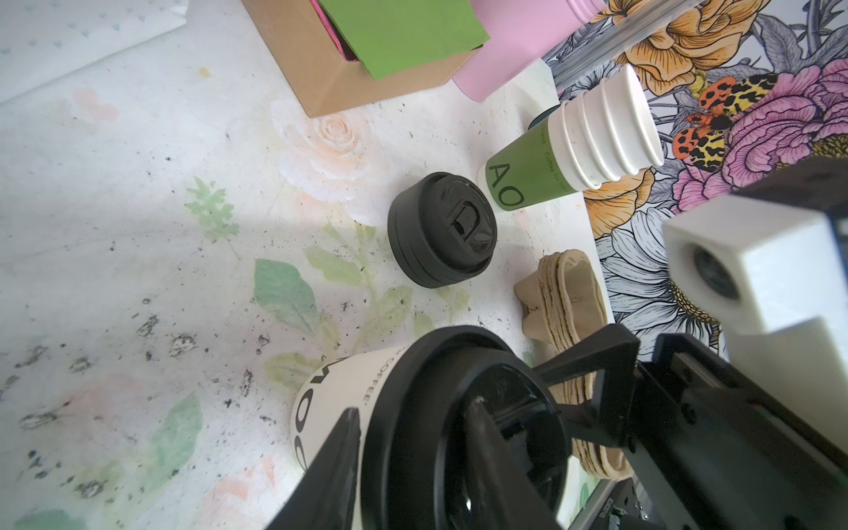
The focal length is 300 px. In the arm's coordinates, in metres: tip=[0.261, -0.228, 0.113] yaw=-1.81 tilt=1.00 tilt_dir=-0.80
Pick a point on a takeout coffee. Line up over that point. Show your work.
Takeout coffee: at (330, 394)
Going straight down, the gripper lands at: (410, 427)
Offset right in the picture ≈ 0.001 m
Offset up in the picture ≈ 0.005 m
Picture right, in the arm's axes = (cos(yaw), sin(yaw)) = (cos(-1.81), sin(-1.81)) = (-0.237, -0.972)
Picture up, in the arm's axes = (-sin(yaw), cos(yaw)) = (0.972, -0.237)
Move = offset right × picture right + offset up × picture up = 0.001 × (-0.237, -0.972) + 0.005 × (0.972, -0.237) = (0.005, -0.002) m
New position = tip + move = (0.261, -0.228) + (0.005, -0.002) = (0.266, -0.230) m
Length of the move = √(0.005² + (-0.002)²) = 0.005 m
Already lined up (within 0.02 m)? 0.005 < 0.02, so yes
